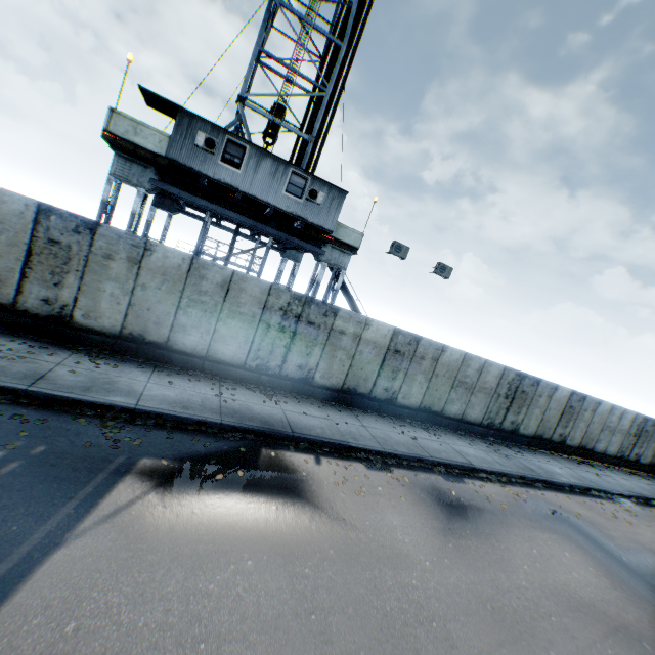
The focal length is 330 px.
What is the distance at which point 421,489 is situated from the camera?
8.57 meters

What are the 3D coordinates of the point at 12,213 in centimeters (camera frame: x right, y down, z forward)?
(-774, -281, 805)

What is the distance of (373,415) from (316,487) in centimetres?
582

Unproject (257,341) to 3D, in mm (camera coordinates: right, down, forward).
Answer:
(-2296, 453, 10727)

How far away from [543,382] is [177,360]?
1604cm

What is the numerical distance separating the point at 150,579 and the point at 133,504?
131 cm

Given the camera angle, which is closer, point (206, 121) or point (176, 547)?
point (176, 547)

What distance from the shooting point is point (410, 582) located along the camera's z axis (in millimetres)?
5383

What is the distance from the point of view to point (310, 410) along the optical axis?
10.6m

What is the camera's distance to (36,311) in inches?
340

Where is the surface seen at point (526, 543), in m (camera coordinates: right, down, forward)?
(4.76, 5.18, 7.84)

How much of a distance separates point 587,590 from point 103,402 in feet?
36.0

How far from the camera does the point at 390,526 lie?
6.62m

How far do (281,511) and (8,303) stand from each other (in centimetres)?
872

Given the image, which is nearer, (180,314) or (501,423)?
(180,314)

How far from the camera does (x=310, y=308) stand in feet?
36.3

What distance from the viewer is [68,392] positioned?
6773mm

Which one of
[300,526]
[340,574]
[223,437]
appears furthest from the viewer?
[223,437]

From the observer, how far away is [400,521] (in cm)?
691

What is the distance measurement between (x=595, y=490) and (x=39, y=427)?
18.8 m

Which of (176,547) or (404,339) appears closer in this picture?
(176,547)

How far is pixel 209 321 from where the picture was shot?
33.2 ft

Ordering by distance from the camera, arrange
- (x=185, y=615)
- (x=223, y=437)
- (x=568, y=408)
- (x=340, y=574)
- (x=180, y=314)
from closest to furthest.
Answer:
1. (x=185, y=615)
2. (x=340, y=574)
3. (x=223, y=437)
4. (x=180, y=314)
5. (x=568, y=408)
